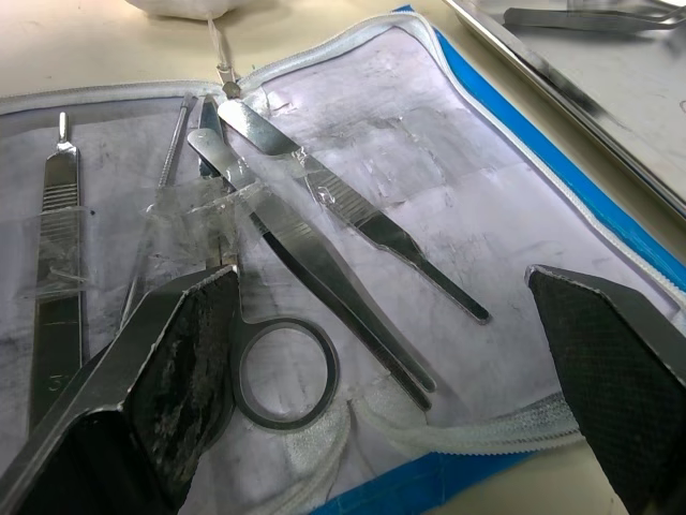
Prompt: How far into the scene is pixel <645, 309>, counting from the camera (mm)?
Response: 69 mm

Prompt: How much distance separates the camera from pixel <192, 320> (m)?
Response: 0.073 m

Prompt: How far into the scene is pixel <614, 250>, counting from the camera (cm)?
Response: 11.0 cm

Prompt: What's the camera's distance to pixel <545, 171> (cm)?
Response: 12.9 cm

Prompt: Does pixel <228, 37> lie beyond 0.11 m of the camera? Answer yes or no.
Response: yes

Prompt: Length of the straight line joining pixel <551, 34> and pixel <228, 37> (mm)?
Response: 151 mm

